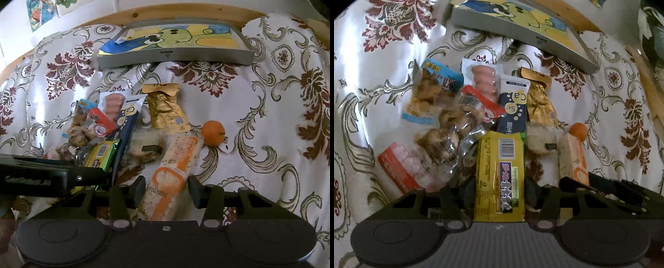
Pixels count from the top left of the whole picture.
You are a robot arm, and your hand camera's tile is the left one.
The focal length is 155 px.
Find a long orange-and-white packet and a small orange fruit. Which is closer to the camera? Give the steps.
Long orange-and-white packet: pixel (175, 175), depth ~ 15.4 cm
Small orange fruit: pixel (213, 133), depth ~ 20.2 cm
Comparison: 15.4 < 20.2
Closer: long orange-and-white packet
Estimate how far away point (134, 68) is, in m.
0.30
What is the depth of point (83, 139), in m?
0.21
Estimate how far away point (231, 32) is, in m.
0.36
